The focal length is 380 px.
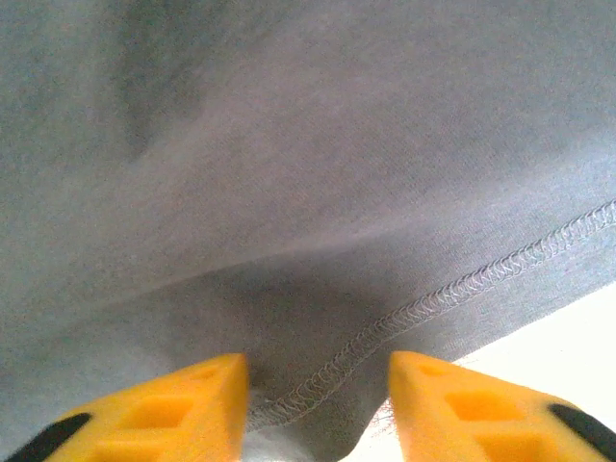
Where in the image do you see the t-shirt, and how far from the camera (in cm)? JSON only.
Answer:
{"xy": [308, 173], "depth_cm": 9.6}

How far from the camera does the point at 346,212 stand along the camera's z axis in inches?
3.79

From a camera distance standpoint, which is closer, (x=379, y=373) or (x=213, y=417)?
(x=213, y=417)

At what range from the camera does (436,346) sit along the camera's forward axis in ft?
0.33

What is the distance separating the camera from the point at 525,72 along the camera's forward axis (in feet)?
0.31

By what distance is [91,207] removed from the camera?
101 millimetres

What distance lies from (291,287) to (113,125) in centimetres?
6.6

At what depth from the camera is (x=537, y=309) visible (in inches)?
3.92

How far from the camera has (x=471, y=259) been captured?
0.323 ft

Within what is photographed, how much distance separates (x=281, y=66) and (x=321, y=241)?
47 millimetres

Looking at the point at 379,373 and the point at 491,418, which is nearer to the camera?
the point at 491,418

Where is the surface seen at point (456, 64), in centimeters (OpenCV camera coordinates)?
(3.8, -4.3, 9.6)

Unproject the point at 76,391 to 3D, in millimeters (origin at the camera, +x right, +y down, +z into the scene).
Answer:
(-70, 48, 111)

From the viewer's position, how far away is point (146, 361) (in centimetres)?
10.6

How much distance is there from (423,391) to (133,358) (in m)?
0.08

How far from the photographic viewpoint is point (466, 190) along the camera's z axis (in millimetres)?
98

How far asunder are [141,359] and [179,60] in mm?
84
